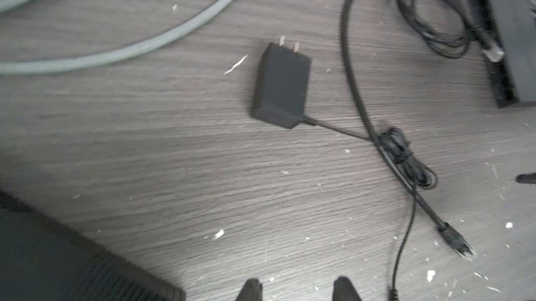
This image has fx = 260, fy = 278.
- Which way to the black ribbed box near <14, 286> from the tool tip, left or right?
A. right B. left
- B. left
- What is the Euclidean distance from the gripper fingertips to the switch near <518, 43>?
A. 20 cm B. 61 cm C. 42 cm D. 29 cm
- C. 42 cm
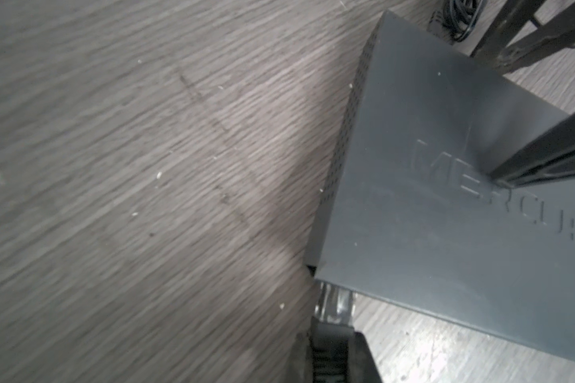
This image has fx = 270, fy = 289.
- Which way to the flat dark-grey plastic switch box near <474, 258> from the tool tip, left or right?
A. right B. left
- A. right
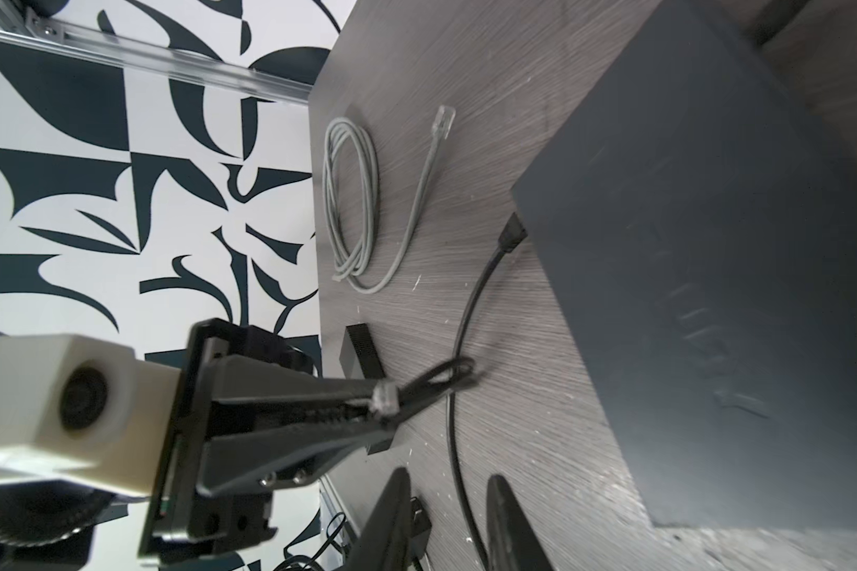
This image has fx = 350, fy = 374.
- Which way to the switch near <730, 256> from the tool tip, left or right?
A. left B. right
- B. right
